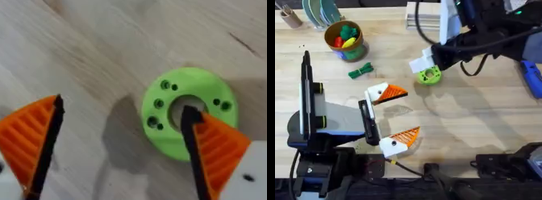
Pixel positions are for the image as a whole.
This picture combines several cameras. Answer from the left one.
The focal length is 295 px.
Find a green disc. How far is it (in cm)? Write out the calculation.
Location: (178, 90)
Opposite edges: (147, 136), (225, 83)
Size in pixels = sqrt((225 - 147)**2 + (136 - 83)**2) = 94 px
Physical size ~ 8.7 cm
Depth = focal length * physical size / size in pixels = 295 * 8.7 / 94 = 27.3 cm
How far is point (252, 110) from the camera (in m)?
0.275
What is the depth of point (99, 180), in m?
0.319
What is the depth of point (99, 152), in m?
0.319
